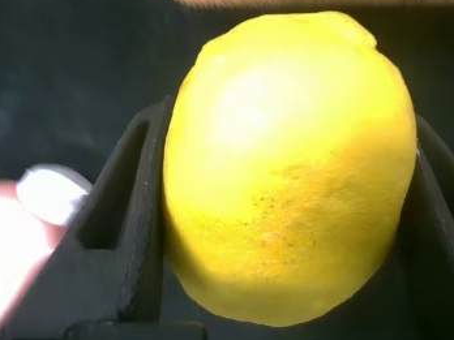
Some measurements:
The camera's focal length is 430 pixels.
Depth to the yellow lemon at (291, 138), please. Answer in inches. roughly 3.3 inches
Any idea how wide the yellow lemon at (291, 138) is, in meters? roughly 0.057 meters
